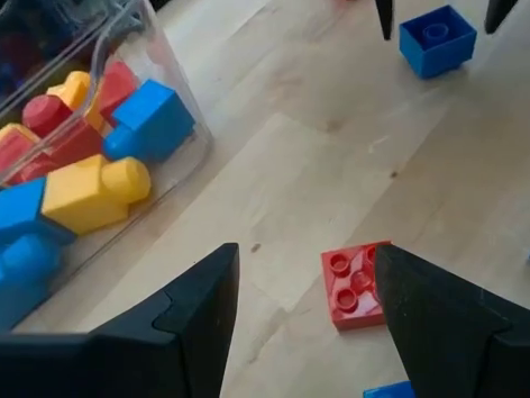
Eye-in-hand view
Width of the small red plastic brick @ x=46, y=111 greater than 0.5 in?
Yes.

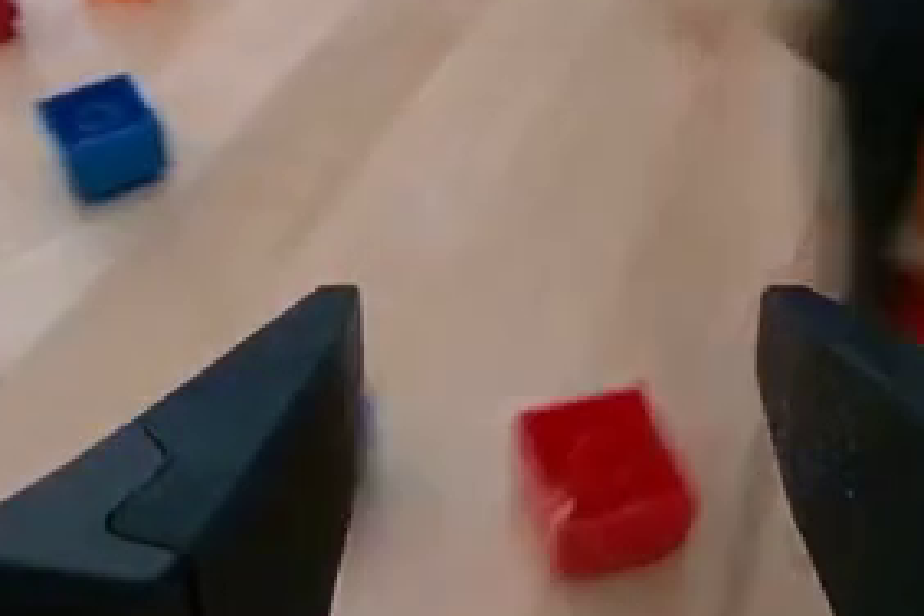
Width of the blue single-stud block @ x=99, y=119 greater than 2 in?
No.

